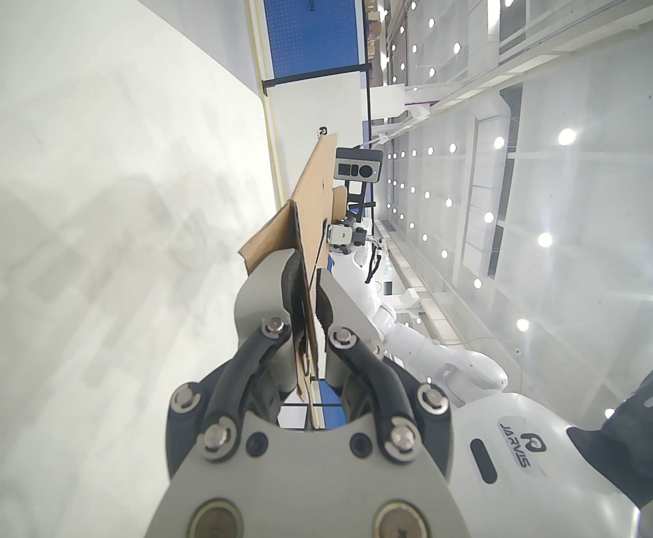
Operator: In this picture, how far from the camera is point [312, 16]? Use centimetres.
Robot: Approx. 231.1 cm
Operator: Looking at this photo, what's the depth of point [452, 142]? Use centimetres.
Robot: Approx. 557.0 cm
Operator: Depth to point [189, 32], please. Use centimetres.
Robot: Approx. 128.1 cm
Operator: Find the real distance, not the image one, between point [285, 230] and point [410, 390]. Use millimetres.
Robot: Approx. 88 mm
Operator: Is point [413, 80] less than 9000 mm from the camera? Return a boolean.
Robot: True
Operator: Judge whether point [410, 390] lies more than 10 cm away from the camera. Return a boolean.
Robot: False
